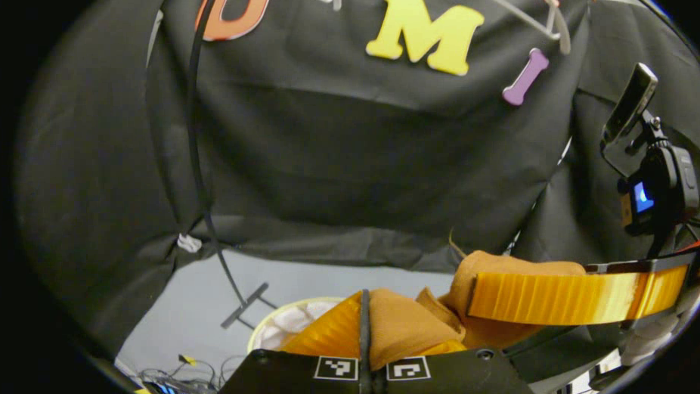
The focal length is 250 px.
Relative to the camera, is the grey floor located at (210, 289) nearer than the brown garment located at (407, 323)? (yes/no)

no

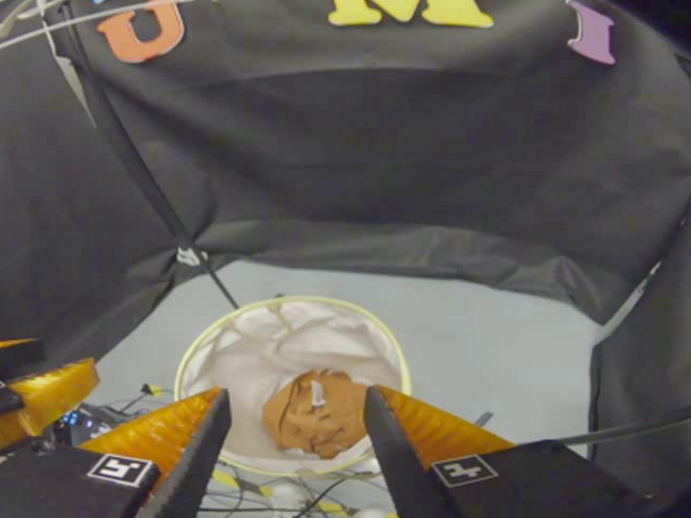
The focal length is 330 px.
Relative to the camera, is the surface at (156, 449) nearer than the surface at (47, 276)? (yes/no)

yes

